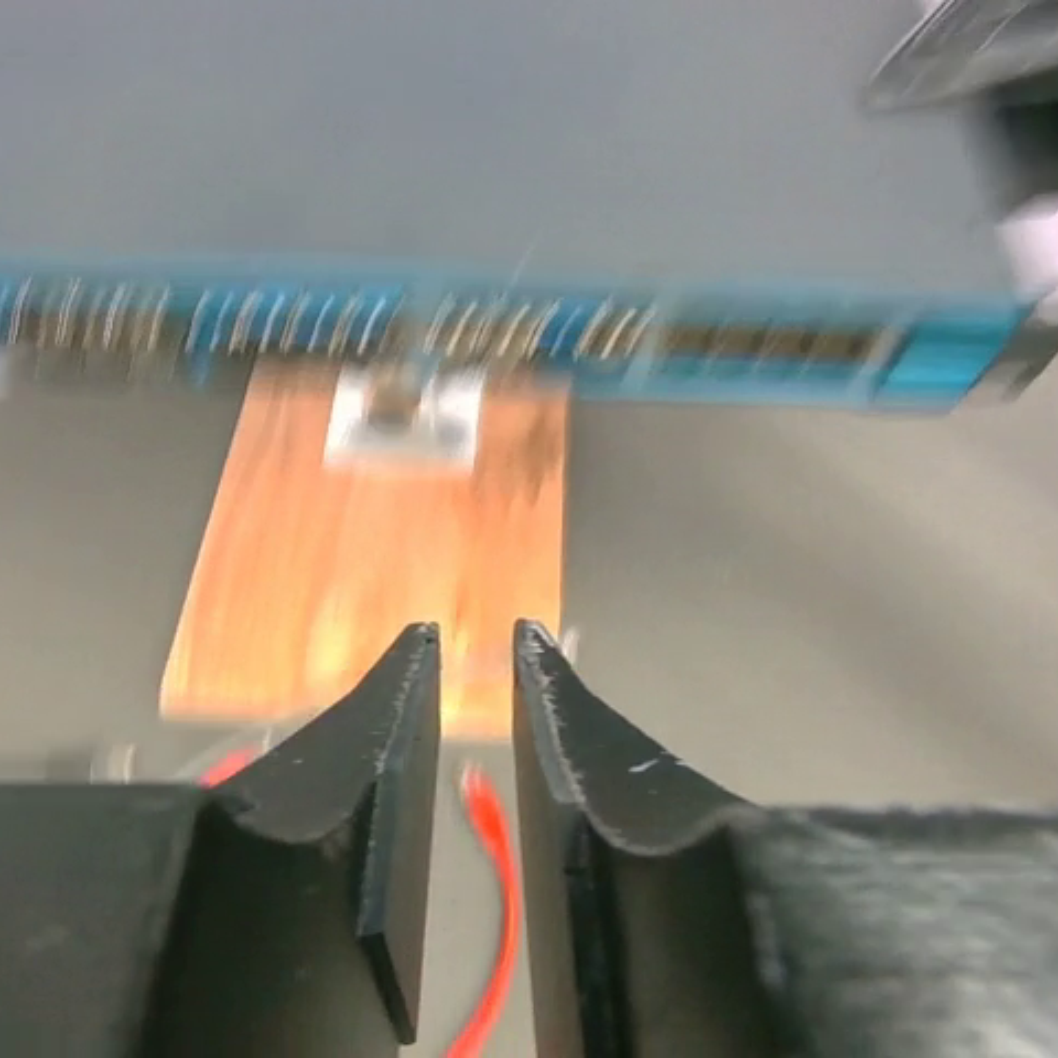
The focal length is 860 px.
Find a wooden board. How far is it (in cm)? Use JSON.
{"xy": [320, 556], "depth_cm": 52.8}
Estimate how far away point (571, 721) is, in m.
0.10
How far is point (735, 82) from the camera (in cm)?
26.9
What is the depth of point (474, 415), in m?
0.58
